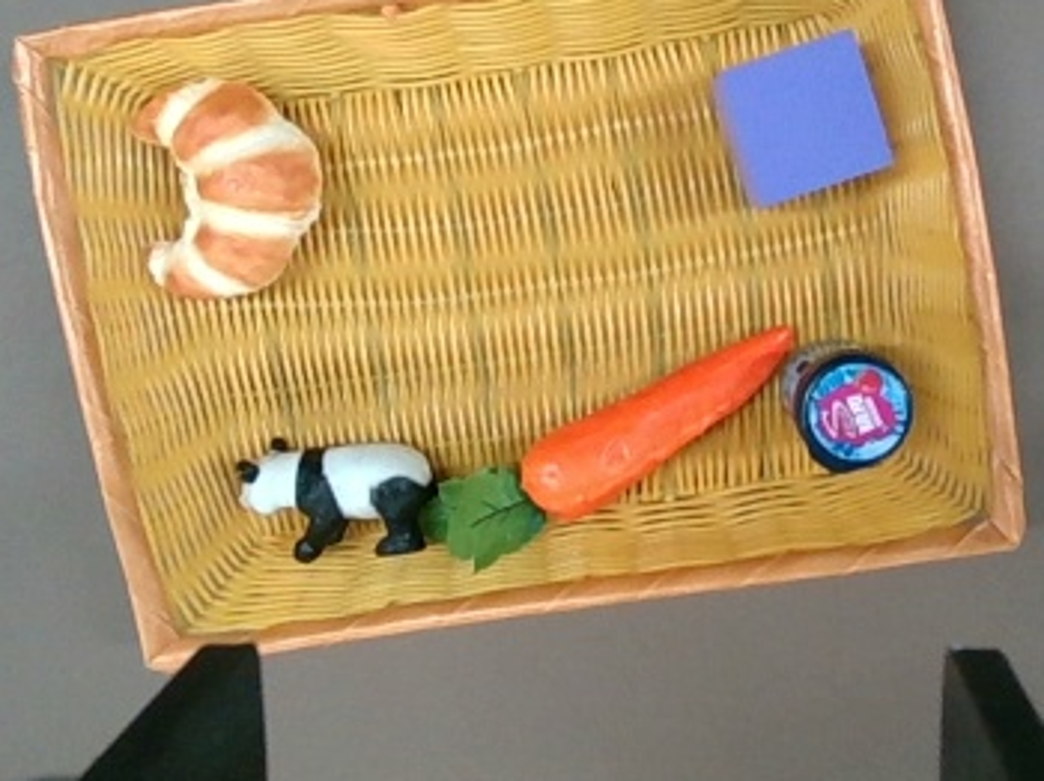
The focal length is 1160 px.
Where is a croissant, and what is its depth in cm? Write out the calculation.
Position in the image: (252, 165)
Opposite edges: (218, 83), (244, 293)
Size in the image = √((244 − 218)² + (293 − 83)²) = 212 px
Physical size ≈ 9.4 cm
Depth = focal length × physical size / size in the image = 1160 × 9.4 / 212 = 51.4 cm
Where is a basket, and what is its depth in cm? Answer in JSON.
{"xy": [535, 239], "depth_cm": 55.5}
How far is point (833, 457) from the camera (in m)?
0.475
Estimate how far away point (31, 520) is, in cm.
56.5
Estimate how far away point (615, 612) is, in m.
0.571
